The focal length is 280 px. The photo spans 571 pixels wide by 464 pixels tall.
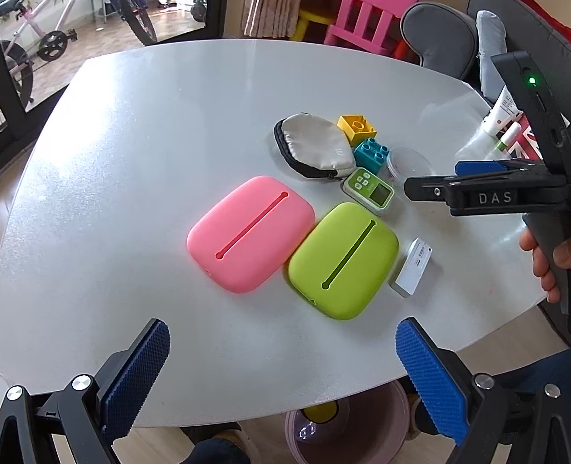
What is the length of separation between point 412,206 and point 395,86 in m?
0.28

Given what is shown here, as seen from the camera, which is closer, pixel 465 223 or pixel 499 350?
pixel 465 223

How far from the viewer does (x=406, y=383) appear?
21.08 inches

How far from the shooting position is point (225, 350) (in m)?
0.17

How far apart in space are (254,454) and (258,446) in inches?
1.97

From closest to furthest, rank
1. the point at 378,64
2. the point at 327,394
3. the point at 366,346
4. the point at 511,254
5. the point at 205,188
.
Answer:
the point at 327,394
the point at 366,346
the point at 205,188
the point at 511,254
the point at 378,64

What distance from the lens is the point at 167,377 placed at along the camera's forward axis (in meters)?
0.15

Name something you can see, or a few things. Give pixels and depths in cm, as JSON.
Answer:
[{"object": "pink trash bin", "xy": [348, 442], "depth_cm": 45.1}]

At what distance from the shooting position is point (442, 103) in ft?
1.42

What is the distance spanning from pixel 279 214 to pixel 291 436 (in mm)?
337

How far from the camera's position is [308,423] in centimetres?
49.2

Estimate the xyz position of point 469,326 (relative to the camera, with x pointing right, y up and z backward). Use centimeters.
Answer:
(17.4, -8.7, -21.1)

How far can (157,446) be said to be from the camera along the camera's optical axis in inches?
17.02

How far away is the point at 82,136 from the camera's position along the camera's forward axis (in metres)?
0.25

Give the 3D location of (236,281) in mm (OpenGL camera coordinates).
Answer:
(-33, -33, -186)

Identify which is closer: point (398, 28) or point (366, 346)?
point (366, 346)

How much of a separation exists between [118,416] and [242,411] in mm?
115

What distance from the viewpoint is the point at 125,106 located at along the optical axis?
282 millimetres
